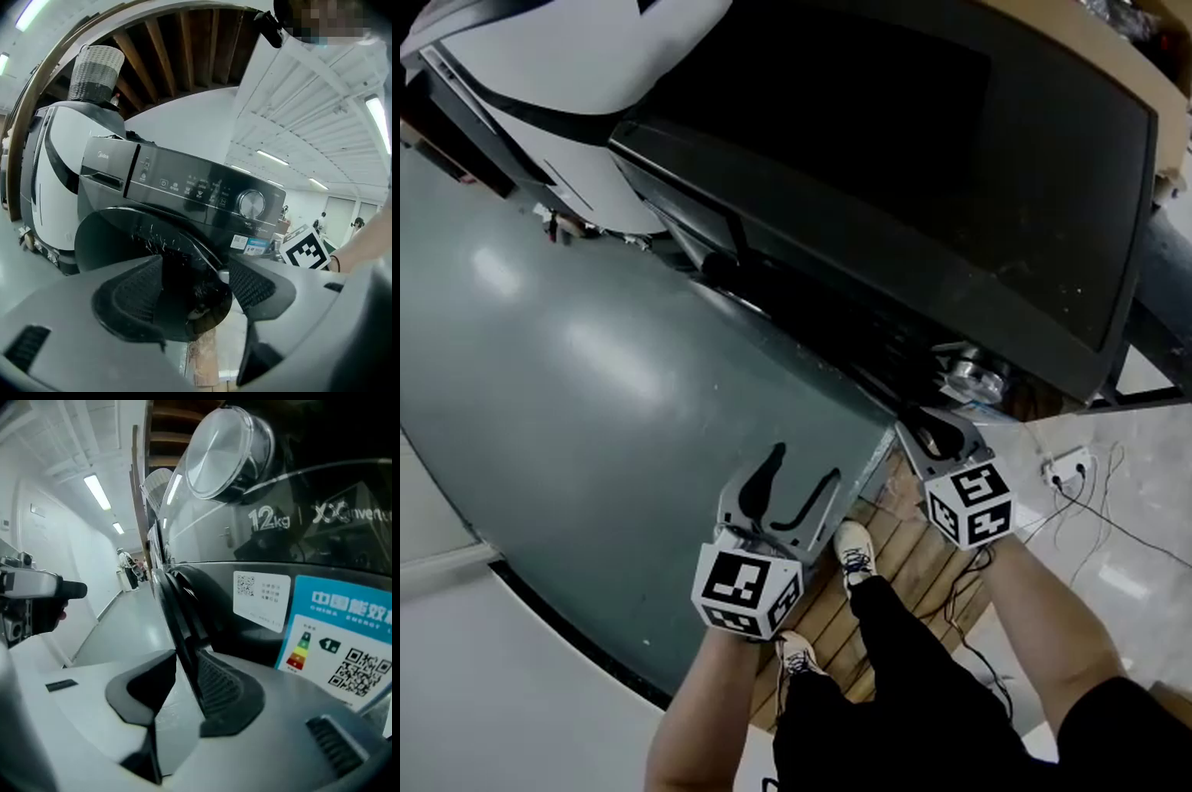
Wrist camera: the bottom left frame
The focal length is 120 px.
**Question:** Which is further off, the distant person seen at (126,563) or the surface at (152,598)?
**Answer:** The distant person seen at (126,563)

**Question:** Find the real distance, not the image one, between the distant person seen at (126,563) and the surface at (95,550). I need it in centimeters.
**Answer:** 124.6 cm

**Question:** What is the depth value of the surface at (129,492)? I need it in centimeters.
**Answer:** 177.7 cm

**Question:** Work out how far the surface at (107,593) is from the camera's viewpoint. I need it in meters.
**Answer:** 2.443 m

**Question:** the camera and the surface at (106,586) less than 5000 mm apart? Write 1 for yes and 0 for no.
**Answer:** 1

